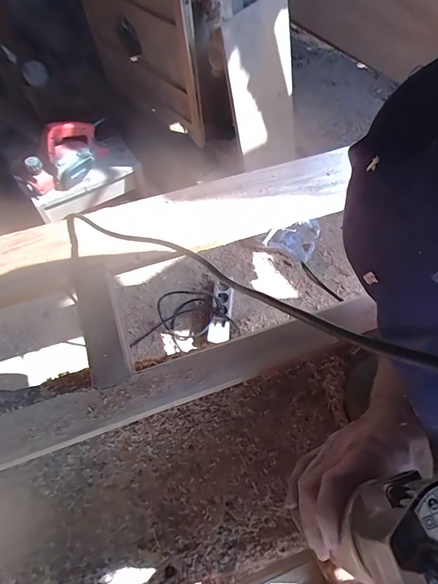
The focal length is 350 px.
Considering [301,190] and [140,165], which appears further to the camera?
[140,165]

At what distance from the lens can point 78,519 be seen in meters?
0.410

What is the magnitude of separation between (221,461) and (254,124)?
0.935 m

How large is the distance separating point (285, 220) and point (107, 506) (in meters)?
0.456

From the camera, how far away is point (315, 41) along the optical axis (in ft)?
6.007

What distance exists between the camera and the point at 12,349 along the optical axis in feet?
3.626

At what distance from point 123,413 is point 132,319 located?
718mm

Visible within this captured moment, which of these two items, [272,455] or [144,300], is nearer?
[272,455]

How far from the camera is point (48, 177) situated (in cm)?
114.8

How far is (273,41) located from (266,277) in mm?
679

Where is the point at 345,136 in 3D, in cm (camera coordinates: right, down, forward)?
(52.3, -64.2, 146.2)

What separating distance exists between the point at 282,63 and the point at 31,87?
1.279 meters

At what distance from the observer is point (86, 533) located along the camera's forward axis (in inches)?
15.87

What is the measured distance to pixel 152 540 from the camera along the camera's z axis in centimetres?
39.7

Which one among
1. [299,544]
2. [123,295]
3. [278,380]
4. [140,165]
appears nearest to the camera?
[299,544]

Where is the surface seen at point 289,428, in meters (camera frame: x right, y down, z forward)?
(0.090, 0.174, 0.453)

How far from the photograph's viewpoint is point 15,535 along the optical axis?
0.402 metres

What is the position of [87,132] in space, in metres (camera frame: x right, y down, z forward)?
(-0.434, -0.524, 1.165)

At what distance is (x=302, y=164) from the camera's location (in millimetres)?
606

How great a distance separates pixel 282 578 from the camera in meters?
0.327

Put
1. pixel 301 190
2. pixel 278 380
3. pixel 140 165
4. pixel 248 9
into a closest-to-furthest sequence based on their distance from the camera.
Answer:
1. pixel 278 380
2. pixel 301 190
3. pixel 248 9
4. pixel 140 165

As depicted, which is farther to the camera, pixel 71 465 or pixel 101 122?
pixel 101 122

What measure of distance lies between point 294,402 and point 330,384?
2.06 inches
